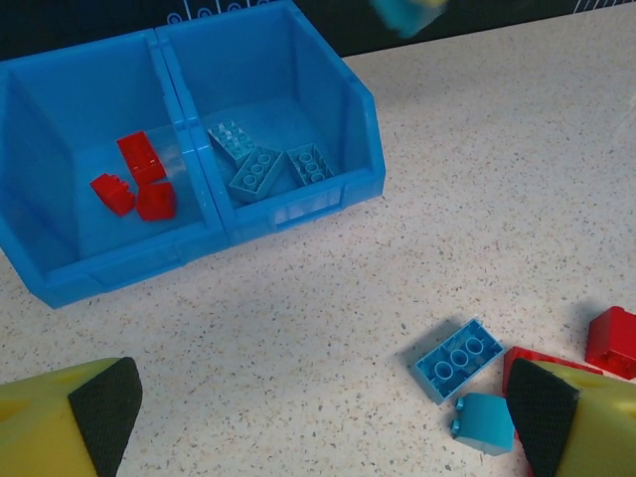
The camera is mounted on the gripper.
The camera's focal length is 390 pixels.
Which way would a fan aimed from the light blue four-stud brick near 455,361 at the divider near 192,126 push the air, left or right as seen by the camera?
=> left
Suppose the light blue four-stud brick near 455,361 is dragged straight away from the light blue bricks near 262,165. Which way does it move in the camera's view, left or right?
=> right
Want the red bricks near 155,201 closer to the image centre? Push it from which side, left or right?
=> left
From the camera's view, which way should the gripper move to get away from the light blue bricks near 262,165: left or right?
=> right
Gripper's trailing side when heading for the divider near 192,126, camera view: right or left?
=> right
